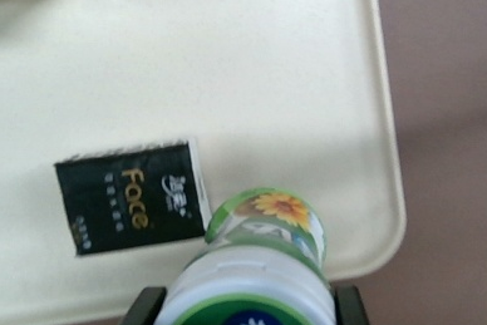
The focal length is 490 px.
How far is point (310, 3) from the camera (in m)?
0.266
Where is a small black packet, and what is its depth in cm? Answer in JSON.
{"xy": [137, 197], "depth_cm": 25.4}
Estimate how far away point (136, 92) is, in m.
0.273
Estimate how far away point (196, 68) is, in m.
0.271
